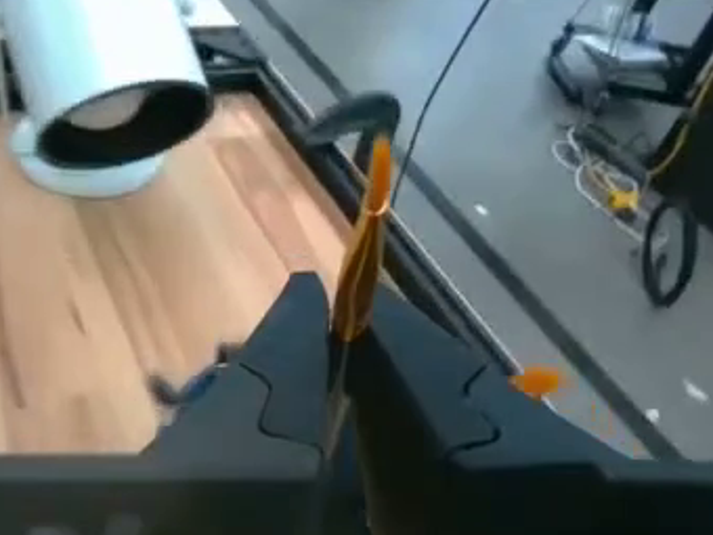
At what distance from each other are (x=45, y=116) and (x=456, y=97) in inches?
90.71

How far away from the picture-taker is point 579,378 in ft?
5.531

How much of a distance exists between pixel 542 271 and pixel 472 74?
3.506ft

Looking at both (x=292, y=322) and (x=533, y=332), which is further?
(x=533, y=332)

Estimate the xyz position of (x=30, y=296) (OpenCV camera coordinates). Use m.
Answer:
(-0.182, 0.017, 0.365)

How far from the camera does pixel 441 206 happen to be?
2.023 metres

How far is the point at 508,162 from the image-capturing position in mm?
2296

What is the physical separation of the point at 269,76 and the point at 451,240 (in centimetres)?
140.0

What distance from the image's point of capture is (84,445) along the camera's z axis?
1.034 feet

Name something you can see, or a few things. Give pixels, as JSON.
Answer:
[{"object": "orange-handled brush", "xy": [357, 254]}]

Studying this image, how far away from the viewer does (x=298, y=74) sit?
233.6 centimetres

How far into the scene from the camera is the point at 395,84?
2466 mm

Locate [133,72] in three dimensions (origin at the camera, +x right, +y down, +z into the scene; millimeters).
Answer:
(-116, -101, 340)

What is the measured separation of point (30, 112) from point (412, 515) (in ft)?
1.168

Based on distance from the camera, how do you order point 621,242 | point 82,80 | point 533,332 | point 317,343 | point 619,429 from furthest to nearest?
point 621,242, point 533,332, point 619,429, point 82,80, point 317,343

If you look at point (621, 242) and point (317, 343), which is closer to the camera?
point (317, 343)

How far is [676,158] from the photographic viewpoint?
231.0cm

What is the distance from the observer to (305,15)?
8.794 ft
